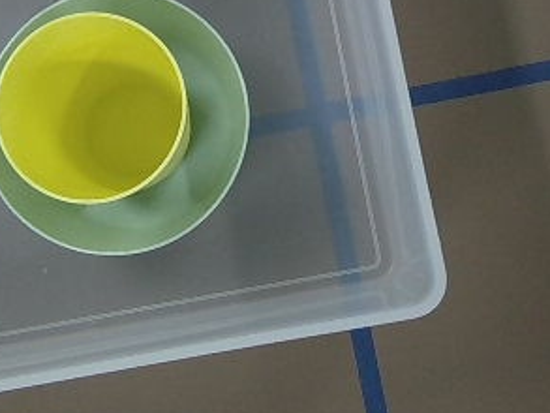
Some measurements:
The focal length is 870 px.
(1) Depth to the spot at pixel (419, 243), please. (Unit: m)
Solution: 0.338m
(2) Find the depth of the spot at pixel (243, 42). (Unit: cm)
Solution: 42.9cm
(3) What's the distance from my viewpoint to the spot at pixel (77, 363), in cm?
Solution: 33.6cm
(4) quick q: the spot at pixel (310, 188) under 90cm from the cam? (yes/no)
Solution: yes
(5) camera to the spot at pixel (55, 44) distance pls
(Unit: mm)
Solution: 365mm
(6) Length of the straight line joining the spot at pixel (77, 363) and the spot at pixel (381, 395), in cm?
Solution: 15.3cm
